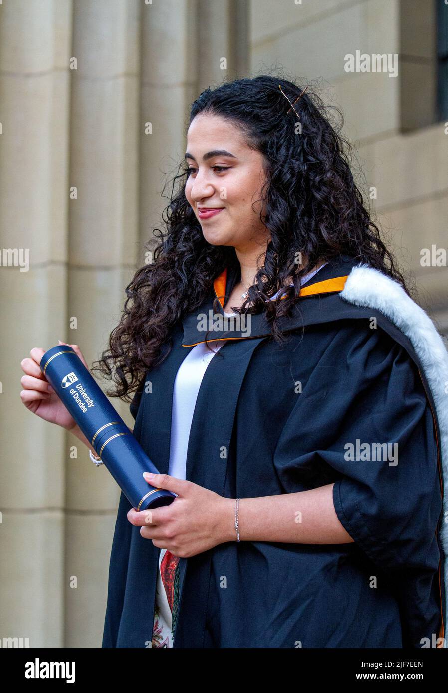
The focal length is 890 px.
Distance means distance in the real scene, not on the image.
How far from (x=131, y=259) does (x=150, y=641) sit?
2243 mm

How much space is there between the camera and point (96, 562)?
13.7ft

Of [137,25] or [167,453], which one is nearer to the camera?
[167,453]

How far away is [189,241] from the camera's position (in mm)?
3043

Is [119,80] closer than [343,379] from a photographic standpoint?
No

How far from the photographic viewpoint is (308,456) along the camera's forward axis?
2.30m

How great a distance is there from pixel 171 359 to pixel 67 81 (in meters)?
2.19

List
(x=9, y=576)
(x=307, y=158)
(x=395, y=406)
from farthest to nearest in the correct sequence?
(x=9, y=576) > (x=307, y=158) > (x=395, y=406)

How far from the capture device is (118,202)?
4344 mm

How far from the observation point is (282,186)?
2646 mm

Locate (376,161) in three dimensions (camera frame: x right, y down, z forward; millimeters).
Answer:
(768, -931, 4457)

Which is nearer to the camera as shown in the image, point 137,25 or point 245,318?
point 245,318

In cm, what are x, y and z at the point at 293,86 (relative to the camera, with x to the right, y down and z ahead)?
(22, -83, 285)

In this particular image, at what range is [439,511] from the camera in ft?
7.84

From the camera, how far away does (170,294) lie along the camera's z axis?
291cm

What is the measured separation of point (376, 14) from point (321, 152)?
2.07 meters

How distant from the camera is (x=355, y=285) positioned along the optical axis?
2.44 metres

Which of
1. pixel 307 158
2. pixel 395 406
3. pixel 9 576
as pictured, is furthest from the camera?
pixel 9 576

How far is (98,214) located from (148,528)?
7.83ft

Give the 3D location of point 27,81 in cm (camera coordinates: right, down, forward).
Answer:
(-96, -130, 434)

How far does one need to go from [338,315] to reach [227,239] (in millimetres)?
441

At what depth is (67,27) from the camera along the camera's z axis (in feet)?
14.2

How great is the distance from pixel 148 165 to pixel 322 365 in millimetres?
2346
